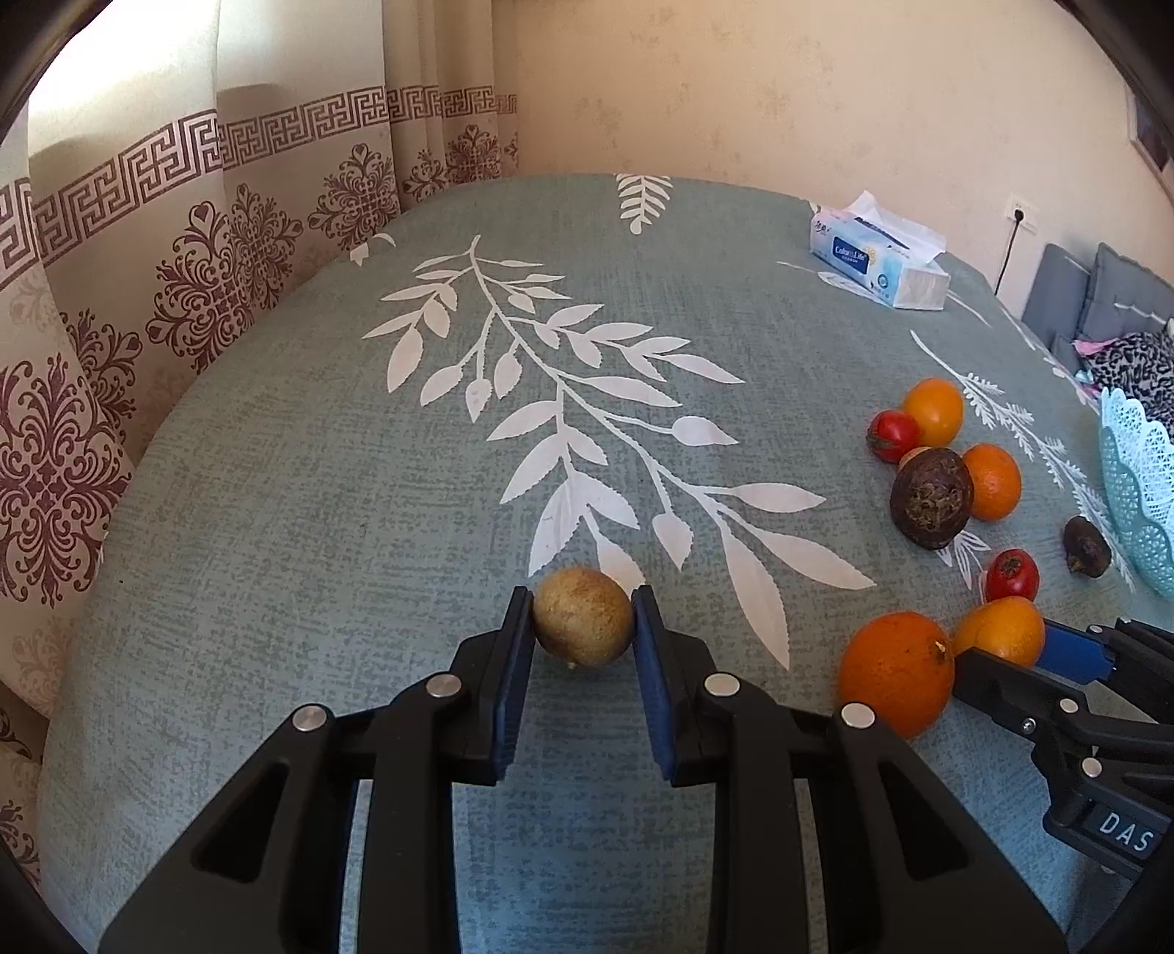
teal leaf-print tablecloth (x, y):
(x=330, y=514)
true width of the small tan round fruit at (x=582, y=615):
25mm
